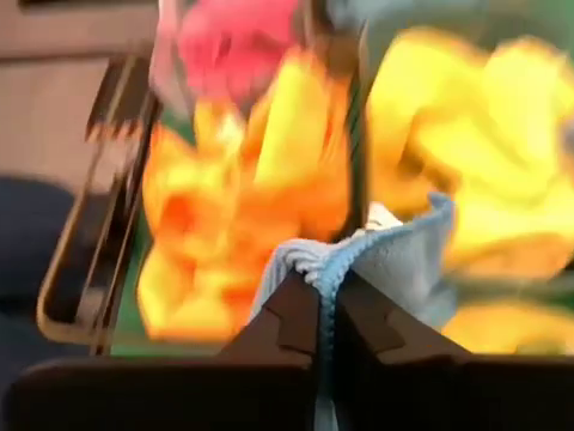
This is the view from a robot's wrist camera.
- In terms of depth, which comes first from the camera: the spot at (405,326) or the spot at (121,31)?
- The spot at (405,326).
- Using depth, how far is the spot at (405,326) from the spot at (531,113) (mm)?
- Approx. 293 mm.
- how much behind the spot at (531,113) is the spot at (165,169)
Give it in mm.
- Approx. 55 mm.
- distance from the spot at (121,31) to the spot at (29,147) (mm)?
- Approx. 769 mm.
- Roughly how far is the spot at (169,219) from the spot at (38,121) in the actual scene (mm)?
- Approx. 1743 mm.
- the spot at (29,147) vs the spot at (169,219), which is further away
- The spot at (29,147).
